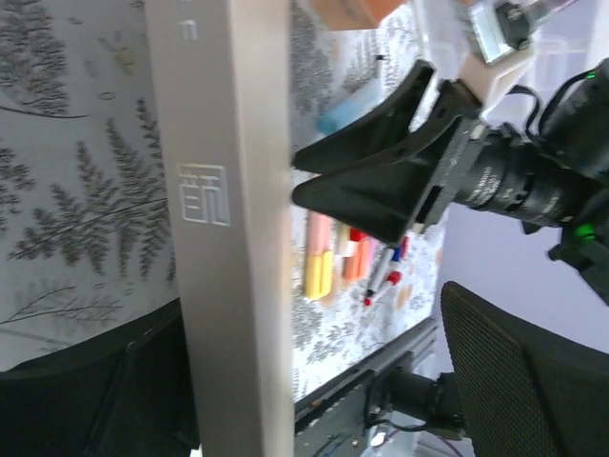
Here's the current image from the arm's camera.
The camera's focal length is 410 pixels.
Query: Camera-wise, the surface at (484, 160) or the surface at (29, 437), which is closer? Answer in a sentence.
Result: Between the surface at (484, 160) and the surface at (29, 437), the one closer to the camera is the surface at (29, 437).
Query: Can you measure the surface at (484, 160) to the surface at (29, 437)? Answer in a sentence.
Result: The real-world distance between the surface at (484, 160) and the surface at (29, 437) is approximately 258 mm.
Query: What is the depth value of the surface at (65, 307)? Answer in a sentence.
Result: From the lens, the surface at (65, 307) is about 189 mm away.
